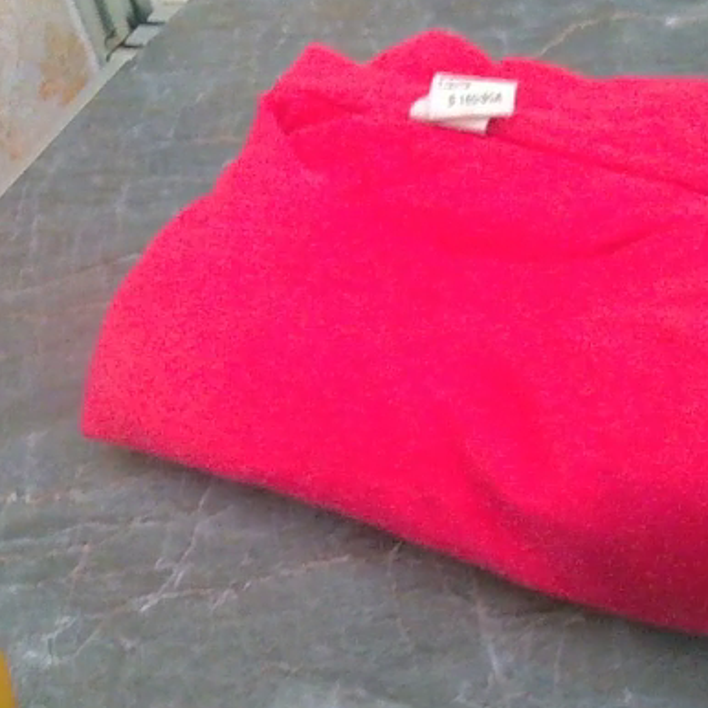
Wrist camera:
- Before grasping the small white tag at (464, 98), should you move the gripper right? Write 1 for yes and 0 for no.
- 1
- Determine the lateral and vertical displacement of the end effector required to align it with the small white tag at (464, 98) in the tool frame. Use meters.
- It's 0.028 meters right and 0.060 meters up.
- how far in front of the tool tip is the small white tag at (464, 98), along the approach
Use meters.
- 0.153 meters along the approach axis.
